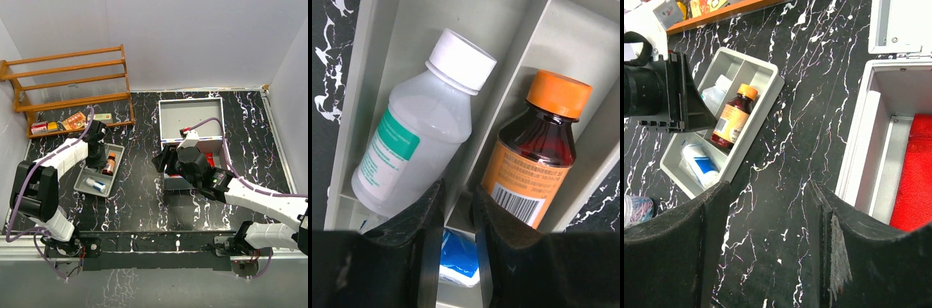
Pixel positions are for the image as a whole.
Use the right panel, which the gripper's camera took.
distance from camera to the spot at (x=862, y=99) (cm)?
19.5 cm

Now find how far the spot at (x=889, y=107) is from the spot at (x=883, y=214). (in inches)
4.6 in

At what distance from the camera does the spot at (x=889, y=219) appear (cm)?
26.9 cm

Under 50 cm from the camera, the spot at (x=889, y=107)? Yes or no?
Yes

